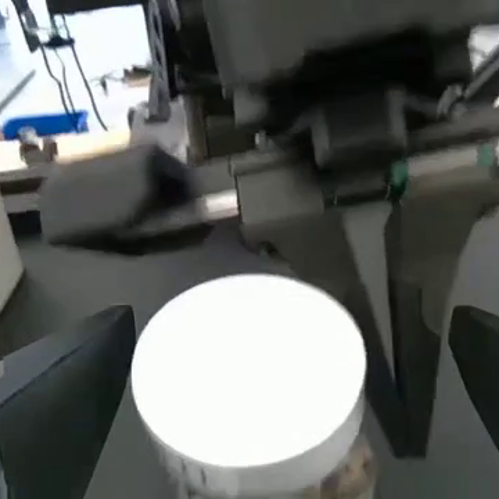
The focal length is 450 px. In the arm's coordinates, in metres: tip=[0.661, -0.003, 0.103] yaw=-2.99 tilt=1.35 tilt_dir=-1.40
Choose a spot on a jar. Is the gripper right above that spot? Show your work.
Jar: at (248, 363)
Where the gripper would land: (293, 332)
Gap right in the picture: about -0.009 m
Gap up in the picture: about -0.021 m
Picture right, in the arm's axes = (cos(yaw), sin(yaw)) = (cos(-2.99), sin(-2.99)) = (-0.989, -0.151)
Picture up, in the arm's axes = (-sin(yaw), cos(yaw)) = (0.151, -0.989)
Move = gap right * picture right + gap up * picture up = -0.009 * (-0.989, -0.151) + (-0.021) * (0.151, -0.989) = (0.006, 0.022) m
Goal = tip + move = (0.661, -0.003) + (0.006, 0.022) = (0.667, 0.019) m
Length of the move = sqrt(0.006^2 + 0.022^2) = 0.023 m
Lined up (within 0.02 m)? 0.023 >= 0.02, so no
